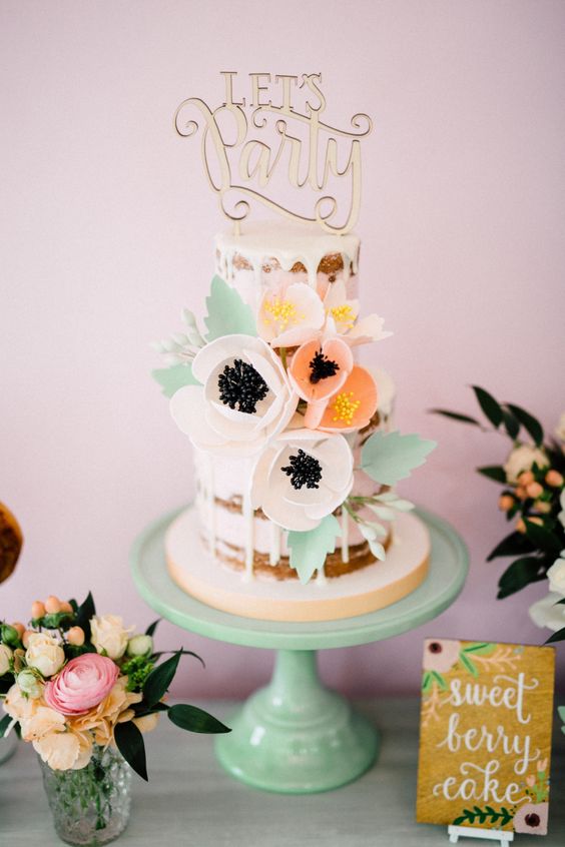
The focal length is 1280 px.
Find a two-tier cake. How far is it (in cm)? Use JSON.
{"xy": [291, 438], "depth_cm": 104.5}
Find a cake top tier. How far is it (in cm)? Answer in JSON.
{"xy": [286, 248], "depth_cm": 108.1}
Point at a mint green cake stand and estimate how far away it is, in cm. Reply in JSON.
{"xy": [297, 694], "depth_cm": 126.0}
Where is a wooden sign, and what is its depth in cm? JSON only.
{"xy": [485, 735], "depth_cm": 114.7}
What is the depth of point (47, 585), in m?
1.392
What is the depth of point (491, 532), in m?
1.397
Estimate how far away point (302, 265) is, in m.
1.076
